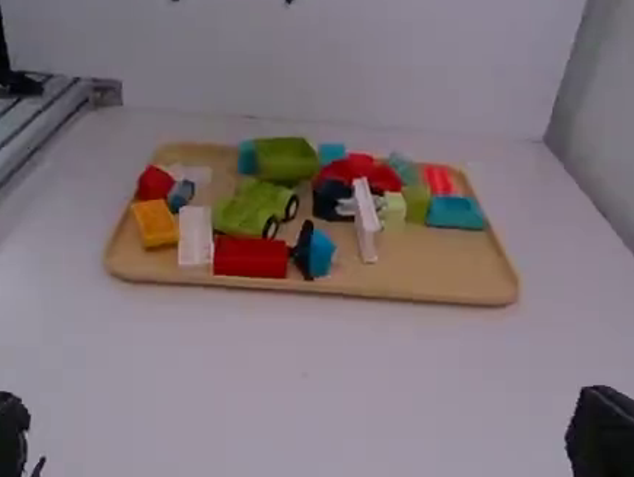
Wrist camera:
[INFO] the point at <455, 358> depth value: 45.7cm
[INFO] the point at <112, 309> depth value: 46.1cm
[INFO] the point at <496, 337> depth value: 48.2cm
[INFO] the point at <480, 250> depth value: 58.3cm
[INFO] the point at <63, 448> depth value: 35.4cm
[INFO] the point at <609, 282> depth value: 56.7cm
